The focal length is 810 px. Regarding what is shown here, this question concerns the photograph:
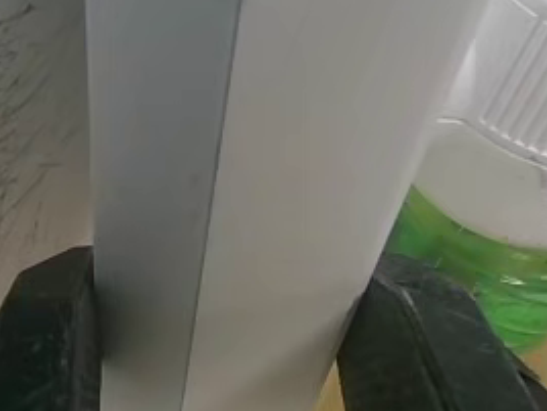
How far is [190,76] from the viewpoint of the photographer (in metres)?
0.063

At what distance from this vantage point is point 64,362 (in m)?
0.070

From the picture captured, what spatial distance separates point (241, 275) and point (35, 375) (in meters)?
0.021

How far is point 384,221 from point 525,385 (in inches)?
0.70

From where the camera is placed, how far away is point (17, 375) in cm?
6.8

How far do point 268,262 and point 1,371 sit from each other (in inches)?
1.02

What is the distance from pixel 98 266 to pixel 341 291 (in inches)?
0.94

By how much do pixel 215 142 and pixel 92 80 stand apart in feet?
0.037

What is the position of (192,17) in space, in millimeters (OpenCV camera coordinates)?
(-6, -14, 60)

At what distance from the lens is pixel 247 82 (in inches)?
2.47

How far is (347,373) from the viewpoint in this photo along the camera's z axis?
0.090 metres

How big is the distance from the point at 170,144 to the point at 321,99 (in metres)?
0.013

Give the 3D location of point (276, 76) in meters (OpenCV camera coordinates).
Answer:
(0.000, -0.010, 0.063)

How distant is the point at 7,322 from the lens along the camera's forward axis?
0.245 ft

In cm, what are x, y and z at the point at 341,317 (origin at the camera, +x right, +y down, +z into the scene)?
(0.7, 1.1, 8.5)

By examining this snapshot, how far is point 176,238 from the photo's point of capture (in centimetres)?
7.3

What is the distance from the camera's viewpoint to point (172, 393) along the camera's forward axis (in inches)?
3.57

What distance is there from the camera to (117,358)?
8.8 cm

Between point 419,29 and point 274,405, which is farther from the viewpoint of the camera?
point 274,405
